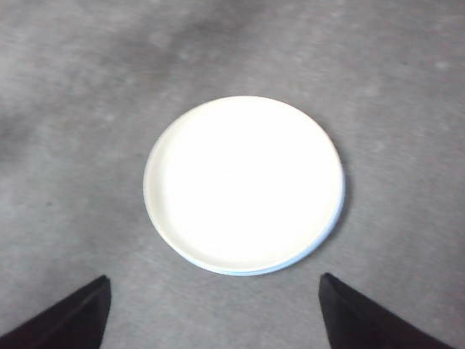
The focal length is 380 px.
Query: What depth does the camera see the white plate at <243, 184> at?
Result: Looks like 42.4 centimeters.
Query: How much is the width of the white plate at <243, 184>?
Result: Roughly 21.8 centimeters.
